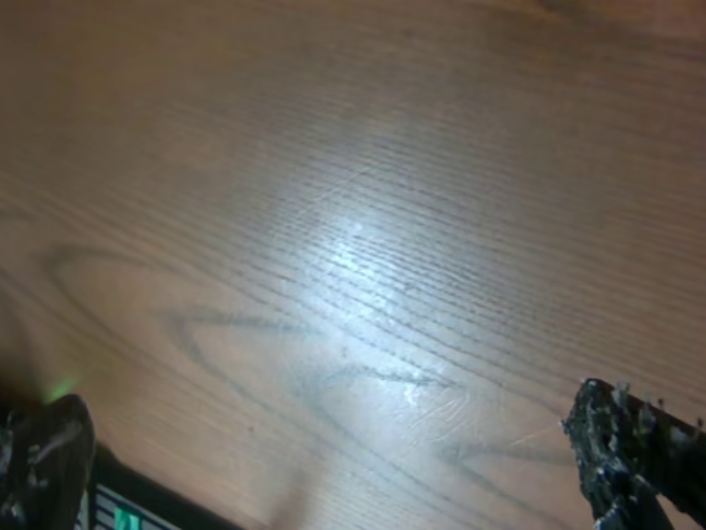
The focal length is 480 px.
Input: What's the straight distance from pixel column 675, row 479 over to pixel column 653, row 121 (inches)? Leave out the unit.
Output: 7
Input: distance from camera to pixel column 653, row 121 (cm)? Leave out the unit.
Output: 20
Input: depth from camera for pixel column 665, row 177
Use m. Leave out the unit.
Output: 0.20
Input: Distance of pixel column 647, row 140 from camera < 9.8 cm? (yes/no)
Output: no
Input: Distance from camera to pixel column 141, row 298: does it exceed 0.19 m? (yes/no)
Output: yes
